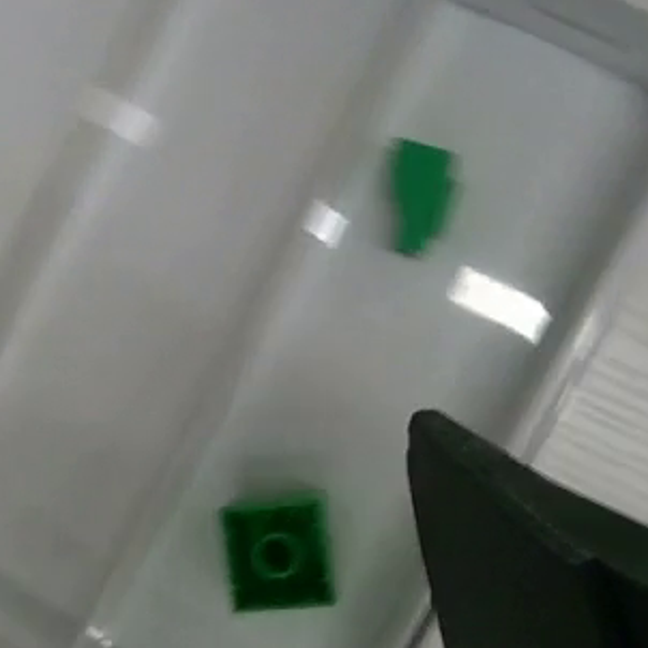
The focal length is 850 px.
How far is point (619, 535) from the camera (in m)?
0.09
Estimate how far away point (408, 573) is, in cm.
25.9
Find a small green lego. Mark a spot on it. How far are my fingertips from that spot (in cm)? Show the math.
Where the fingertips would meet: pixel (189, 433), depth ≈ 14.9 cm
Small green lego: pixel (280, 558), depth ≈ 25.0 cm
Forward = object depth - fingertip depth = 25.0 - 14.9 = 10.1 cm
Right of the fingertips ≈ 2.3 cm
Down from the fingertips ≈ 5.0 cm
Straight-line distance = √(forward² + right² + down²) = √(10.1² + 2.3² + 5.0²) = 11.5 cm
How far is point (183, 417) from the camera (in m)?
0.28
